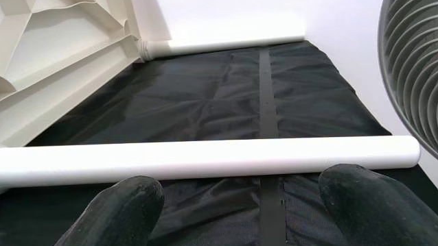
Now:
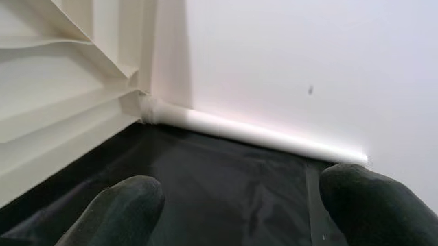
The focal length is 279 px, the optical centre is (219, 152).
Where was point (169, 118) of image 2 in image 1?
[159, 51]
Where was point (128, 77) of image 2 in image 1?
[123, 25]
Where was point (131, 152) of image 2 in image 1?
[141, 73]
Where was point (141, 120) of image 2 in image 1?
[141, 58]
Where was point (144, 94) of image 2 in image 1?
[137, 39]
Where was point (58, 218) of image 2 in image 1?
[116, 99]
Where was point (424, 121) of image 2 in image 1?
out of view
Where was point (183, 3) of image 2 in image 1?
out of view
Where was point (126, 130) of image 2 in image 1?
[133, 67]
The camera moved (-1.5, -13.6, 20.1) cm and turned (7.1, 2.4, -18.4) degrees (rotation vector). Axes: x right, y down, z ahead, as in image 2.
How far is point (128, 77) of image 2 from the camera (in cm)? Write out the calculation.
In image 1: (123, 25)
Lens distortion: small
Corrected for the turn = (123, 25) rotated by (-7.1, -2.4, 18.4) degrees = (153, 39)
Parallax in y = 39 - 77 = -38 px
Pixels from centre = 39 - 152 = -113 px
Depth = (focal length · move down - pixels from centre · move ahead) / parallax = (279 · (-13.6) - (-113) · 20.1) / (-38) = (-3794.4 - (-2271.3)) / (-38) = -1523.1 / (-38) = 40.1 cm
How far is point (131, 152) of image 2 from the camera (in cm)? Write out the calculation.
In image 1: (141, 73)
Lens distortion: small
Corrected for the turn = (141, 73) rotated by (-7.1, -2.4, 18.4) degrees = (154, 86)
Parallax in y = 86 - 152 = -66 px
Pixels from centre = 86 - 152 = -66 px
Depth = (focal length · move down - pixels from centre · move ahead) / parallax = (279 · (-13.6) - (-66) · 20.1) / (-66) = (-3794.4 - (-1326.6)) / (-66) = -2467.8 / (-66) = 37.4 cm
